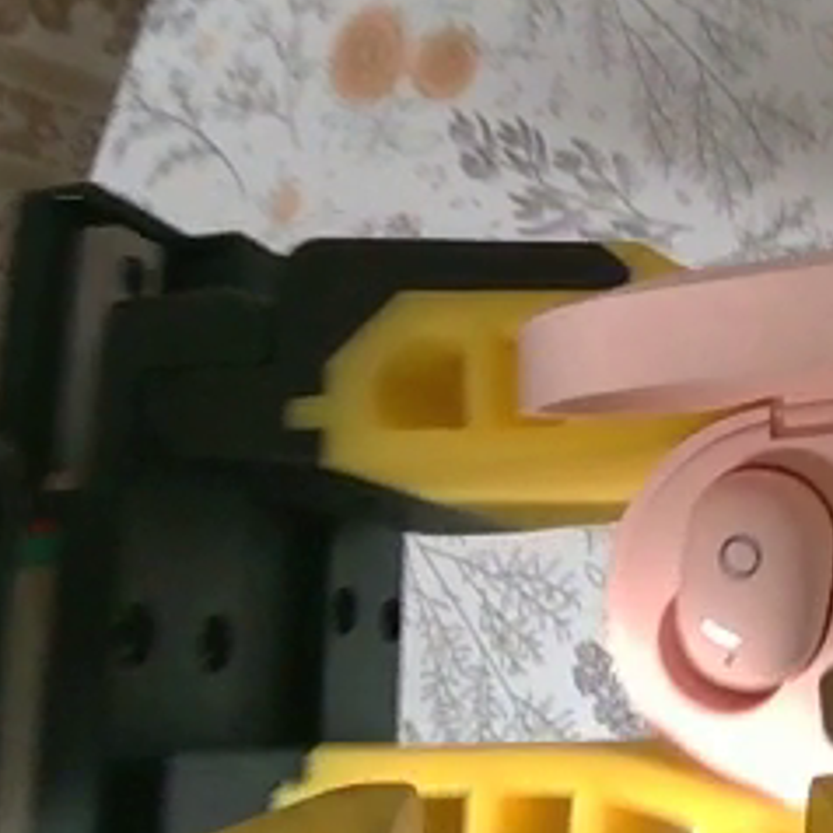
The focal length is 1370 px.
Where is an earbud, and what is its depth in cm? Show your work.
Pixel: (754, 600)
Edge pixels: (743, 692), (770, 470)
Size in pixels = √((770 - 743)² + (692 - 470)²) = 224 px
Physical size ≈ 2.2 cm
Depth = focal length · physical size / size in pixels = 1370 · 2.2 / 224 = 13.5 cm
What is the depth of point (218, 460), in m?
0.150
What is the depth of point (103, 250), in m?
0.166
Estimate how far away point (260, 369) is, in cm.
15.0
